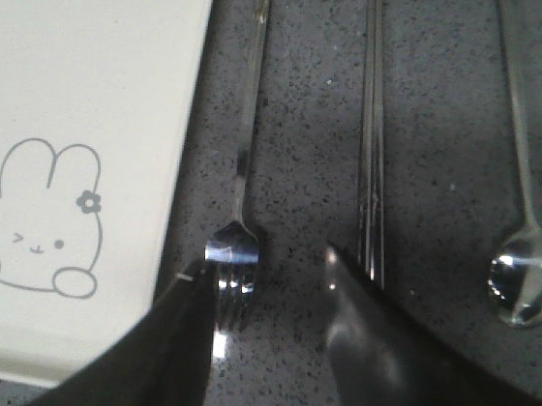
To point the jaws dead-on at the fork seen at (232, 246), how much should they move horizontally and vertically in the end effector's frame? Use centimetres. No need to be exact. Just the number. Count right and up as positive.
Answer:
(-2, -4)
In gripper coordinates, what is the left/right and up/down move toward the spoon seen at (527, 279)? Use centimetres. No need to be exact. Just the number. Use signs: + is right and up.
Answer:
(12, -6)
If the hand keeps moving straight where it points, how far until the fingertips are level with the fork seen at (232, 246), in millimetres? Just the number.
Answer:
94
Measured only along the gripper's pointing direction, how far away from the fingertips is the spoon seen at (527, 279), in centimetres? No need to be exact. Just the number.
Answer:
10
